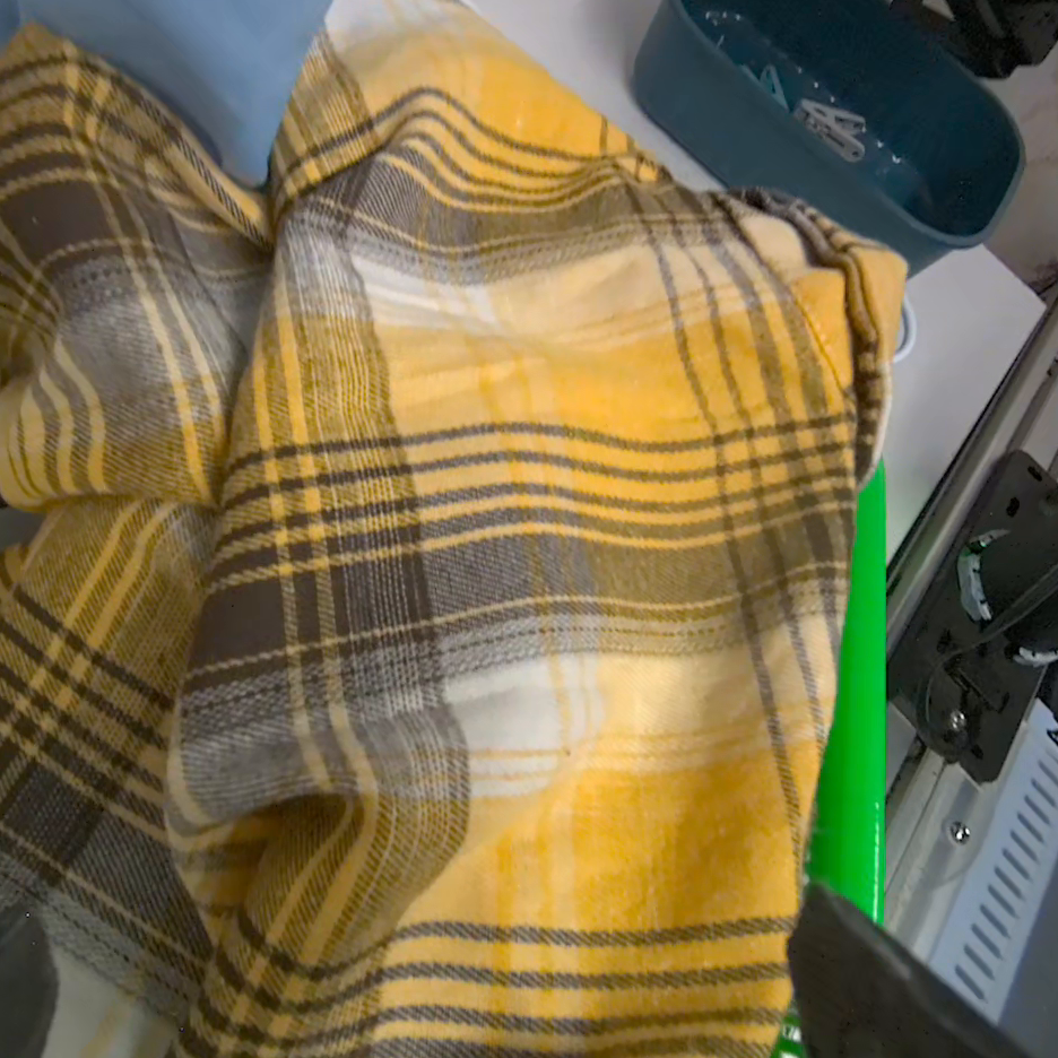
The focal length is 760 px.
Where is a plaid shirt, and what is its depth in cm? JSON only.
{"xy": [376, 710], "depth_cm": 15.9}
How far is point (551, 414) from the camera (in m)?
0.197
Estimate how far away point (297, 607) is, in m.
0.163
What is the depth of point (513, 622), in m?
0.171
